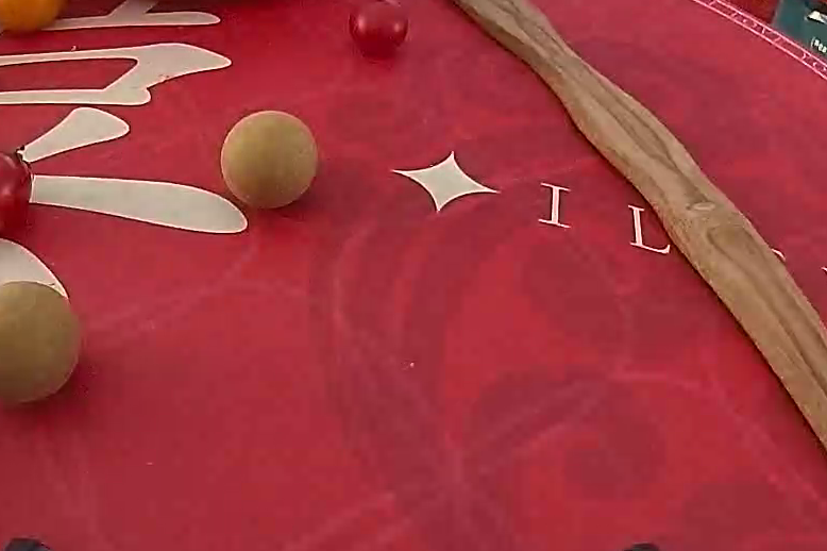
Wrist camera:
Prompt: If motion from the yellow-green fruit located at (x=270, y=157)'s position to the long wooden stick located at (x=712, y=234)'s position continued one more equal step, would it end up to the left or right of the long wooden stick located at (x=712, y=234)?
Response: right

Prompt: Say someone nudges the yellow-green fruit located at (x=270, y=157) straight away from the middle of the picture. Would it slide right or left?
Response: left

